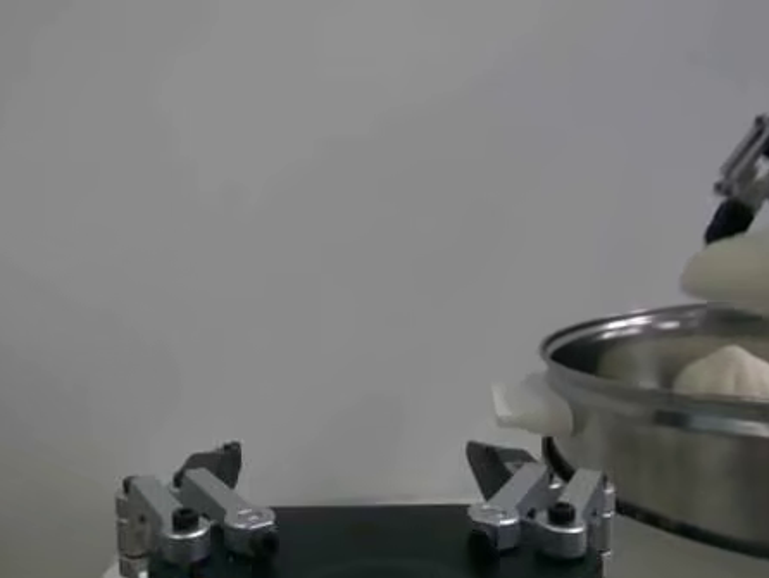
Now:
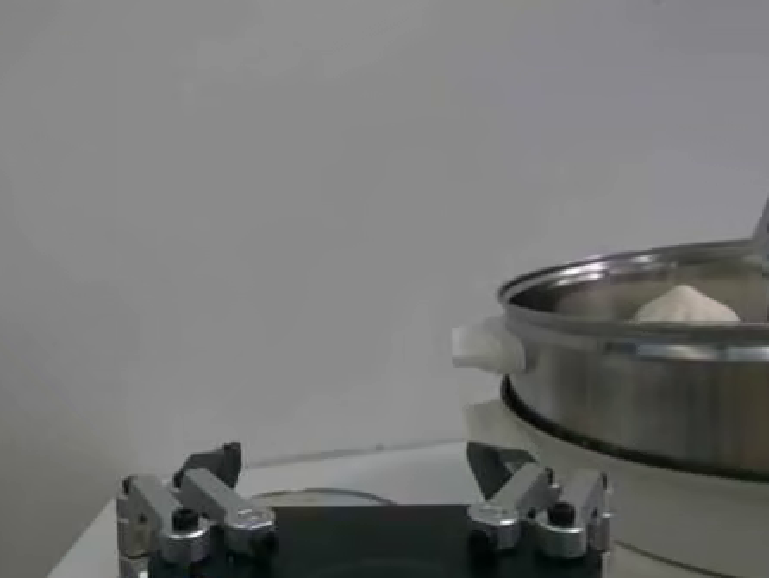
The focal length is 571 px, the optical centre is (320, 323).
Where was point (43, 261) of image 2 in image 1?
[75, 297]
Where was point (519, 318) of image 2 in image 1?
[564, 377]
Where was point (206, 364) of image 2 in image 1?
[231, 405]
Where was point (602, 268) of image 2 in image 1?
[648, 322]
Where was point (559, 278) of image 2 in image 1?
[604, 331]
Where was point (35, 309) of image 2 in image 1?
[65, 345]
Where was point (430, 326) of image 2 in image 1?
[459, 373]
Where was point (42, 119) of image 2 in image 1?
[81, 160]
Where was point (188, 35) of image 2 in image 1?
[226, 81]
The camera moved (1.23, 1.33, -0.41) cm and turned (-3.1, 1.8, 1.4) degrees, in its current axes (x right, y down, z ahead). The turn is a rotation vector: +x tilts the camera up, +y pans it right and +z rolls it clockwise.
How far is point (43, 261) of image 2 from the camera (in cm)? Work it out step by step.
In image 1: (75, 297)
Lens distortion: small
Corrected for the turn = (75, 297) rotated by (3.1, -1.8, -1.4) degrees = (52, 272)
Parallax in y = 272 - 261 = 11 px
Pixels from centre = 272 - 323 = -51 px
Depth = (focal length * move down - pixels from centre * move ahead) / parallax = (571 * 1.33 - (-51) * (-0.41)) / 11 = (759.43 - 20.91) / 11 = 738.52 / 11 = 67.1 cm
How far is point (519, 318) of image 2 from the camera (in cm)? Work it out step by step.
In image 1: (564, 377)
Lens distortion: small
Corrected for the turn = (564, 377) rotated by (3.1, -1.8, -1.4) degrees = (543, 340)
Parallax in x = 543 - 519 = 24 px
Pixels from centre = 543 - 320 = 223 px
Depth = (focal length * move right - pixels from centre * move ahead) / parallax = (571 * 1.23 - 223 * (-0.41)) / 24 = (702.33 - (-91.43)) / 24 = 793.76 / 24 = 33.1 cm
